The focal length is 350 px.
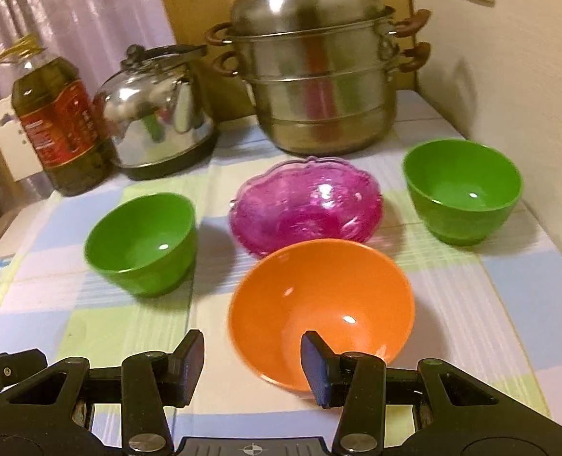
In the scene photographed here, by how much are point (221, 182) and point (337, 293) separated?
33.0 centimetres

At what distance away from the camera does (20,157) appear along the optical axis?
1343 millimetres

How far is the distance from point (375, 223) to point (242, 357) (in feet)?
0.697

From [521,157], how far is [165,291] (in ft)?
1.702

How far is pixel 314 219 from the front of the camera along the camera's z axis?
46.2 cm

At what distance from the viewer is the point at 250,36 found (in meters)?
0.465

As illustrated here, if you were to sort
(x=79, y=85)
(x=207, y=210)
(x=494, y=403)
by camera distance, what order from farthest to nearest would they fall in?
(x=79, y=85) → (x=207, y=210) → (x=494, y=403)

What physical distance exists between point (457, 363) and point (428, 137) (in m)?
0.428

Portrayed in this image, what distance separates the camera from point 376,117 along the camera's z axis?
54.4 centimetres

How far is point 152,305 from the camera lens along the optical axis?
41.6 centimetres

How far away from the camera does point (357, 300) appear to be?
1.077 ft

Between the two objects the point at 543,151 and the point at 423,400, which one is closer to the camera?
the point at 423,400

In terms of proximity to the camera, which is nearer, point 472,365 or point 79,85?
point 472,365

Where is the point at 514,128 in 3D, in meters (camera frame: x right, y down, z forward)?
(0.338, -0.148, 0.426)

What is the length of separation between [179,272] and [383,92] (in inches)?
15.96

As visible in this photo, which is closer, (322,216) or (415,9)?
(322,216)

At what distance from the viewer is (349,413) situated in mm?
65

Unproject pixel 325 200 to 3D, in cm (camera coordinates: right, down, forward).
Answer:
(5.9, -3.7, 47.3)

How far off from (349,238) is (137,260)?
27.9 cm

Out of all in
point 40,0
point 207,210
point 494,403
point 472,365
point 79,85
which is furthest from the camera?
point 40,0

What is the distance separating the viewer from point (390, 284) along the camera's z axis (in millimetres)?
294

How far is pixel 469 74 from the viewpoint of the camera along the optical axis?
0.515 m

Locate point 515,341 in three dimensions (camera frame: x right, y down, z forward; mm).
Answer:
(235, 106, 288)
